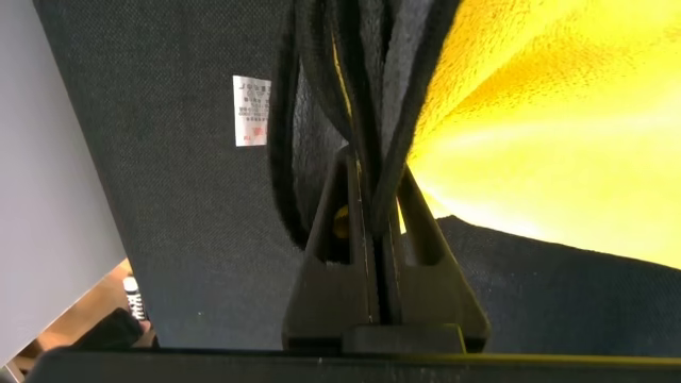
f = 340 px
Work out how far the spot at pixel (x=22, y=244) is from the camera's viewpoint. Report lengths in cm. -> About 25.7 cm.
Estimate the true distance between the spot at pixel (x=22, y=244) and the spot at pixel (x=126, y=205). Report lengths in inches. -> That's roughly 3.5 in.
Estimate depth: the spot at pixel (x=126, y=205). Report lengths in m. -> Approximately 0.251 m.
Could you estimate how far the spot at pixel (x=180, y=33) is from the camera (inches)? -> Around 7.3 in.
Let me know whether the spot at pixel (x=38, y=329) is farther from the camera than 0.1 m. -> Yes
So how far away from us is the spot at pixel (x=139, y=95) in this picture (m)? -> About 0.208 m from the camera.
